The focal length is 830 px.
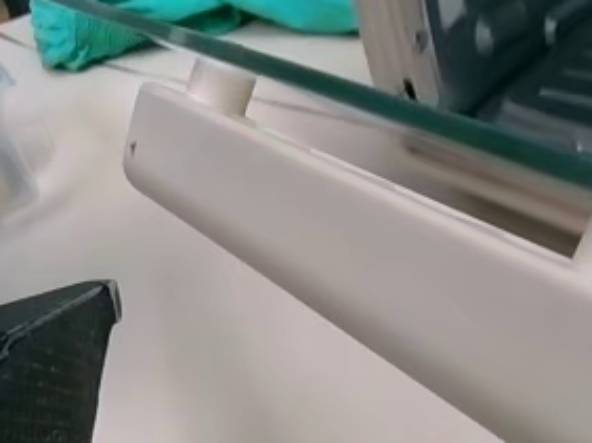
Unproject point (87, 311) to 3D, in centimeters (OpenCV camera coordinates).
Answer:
(-2.3, 1.0, 9.2)

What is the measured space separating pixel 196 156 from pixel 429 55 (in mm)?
157

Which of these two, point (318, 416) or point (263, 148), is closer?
point (263, 148)

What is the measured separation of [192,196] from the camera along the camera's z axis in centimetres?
14.7

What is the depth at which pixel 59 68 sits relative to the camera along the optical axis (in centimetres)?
58.3

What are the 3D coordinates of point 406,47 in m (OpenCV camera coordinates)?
(0.037, -0.059, 0.280)

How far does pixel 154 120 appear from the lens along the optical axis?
0.157 meters

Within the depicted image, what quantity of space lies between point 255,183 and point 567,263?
0.186ft

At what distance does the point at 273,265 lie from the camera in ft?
0.417

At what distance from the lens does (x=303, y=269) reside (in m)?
0.120

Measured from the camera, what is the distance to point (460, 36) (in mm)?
287

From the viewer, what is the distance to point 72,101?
1.715ft

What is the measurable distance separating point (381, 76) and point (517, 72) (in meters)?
0.055

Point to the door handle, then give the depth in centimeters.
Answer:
(399, 286), 10.6 centimeters

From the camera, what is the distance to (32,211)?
0.414 meters

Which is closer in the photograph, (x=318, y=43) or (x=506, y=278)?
(x=506, y=278)

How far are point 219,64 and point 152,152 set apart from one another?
0.021 m
